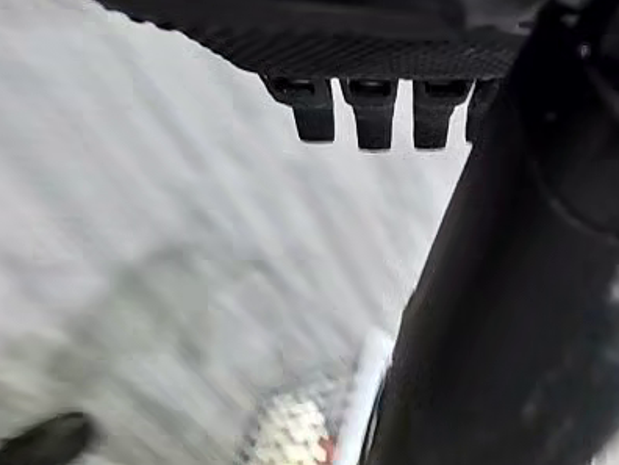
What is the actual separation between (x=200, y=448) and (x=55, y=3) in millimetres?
650

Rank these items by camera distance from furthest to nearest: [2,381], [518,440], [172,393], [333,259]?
[333,259] > [172,393] > [2,381] > [518,440]

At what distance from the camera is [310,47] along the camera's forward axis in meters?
0.079

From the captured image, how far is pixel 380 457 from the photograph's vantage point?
0.283 feet

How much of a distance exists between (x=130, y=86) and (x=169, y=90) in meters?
0.051

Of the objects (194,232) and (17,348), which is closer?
(17,348)

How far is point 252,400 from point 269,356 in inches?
2.88

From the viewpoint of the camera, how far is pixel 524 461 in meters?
0.067

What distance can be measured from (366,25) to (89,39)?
2.331ft

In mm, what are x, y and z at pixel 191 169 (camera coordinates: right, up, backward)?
(-172, 95, -760)

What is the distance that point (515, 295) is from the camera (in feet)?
0.186

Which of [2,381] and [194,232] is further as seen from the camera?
[194,232]

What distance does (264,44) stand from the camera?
0.077 m

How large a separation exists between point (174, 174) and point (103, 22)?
216 millimetres

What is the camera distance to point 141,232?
2.374 feet

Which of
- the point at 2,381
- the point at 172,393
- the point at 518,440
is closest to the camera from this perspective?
the point at 518,440

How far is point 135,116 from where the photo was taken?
70.8 centimetres

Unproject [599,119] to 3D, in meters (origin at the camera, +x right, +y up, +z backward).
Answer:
(0.030, 0.012, -0.044)

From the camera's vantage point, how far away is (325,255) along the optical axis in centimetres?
92.6

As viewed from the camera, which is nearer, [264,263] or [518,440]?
[518,440]

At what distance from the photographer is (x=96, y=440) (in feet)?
2.328

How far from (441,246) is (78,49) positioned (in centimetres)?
70.7

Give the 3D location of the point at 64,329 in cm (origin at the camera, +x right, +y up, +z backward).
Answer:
(-29.9, -12.0, -68.1)
